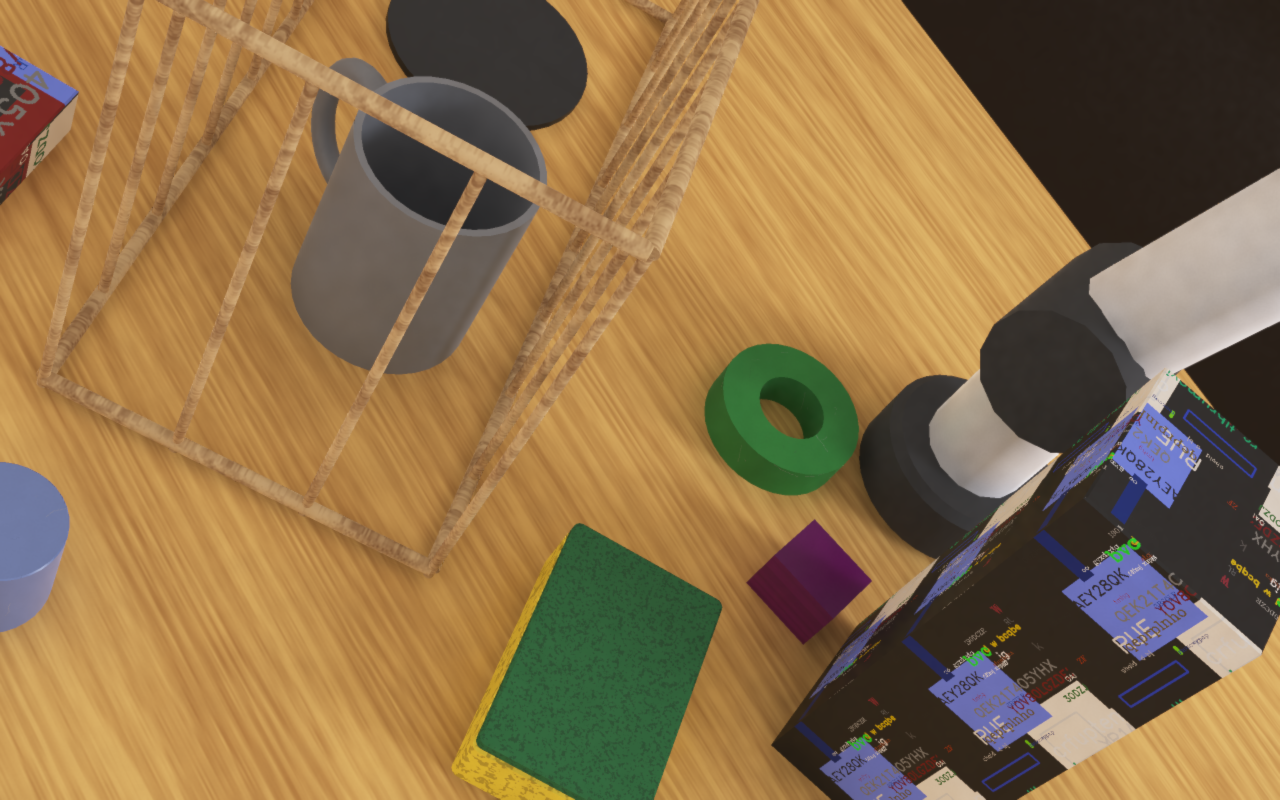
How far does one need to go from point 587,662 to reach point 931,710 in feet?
0.41

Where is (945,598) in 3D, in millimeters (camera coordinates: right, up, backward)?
(105, -68, -573)

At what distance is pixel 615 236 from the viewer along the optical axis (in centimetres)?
47.3

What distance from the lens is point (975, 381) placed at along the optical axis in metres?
0.71

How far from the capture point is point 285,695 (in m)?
0.59

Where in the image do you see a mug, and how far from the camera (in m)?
(394, 243), 0.613 m

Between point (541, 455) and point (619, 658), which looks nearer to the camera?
point (619, 658)

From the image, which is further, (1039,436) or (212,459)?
(1039,436)

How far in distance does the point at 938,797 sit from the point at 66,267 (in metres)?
0.36

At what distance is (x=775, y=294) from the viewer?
0.79 meters

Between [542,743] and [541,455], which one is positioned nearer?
[542,743]

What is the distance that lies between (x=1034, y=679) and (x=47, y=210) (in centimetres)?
41.3

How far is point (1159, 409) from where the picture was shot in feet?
1.76

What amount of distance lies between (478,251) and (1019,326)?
0.21 meters

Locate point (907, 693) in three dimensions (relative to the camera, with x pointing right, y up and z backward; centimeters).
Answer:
(9.6, -10.5, -59.5)

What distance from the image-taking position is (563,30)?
2.709ft

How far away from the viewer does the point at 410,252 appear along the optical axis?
0.61 metres

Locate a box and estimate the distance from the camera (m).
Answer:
[1058,615], 0.534 m

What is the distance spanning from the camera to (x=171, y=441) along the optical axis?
613 mm
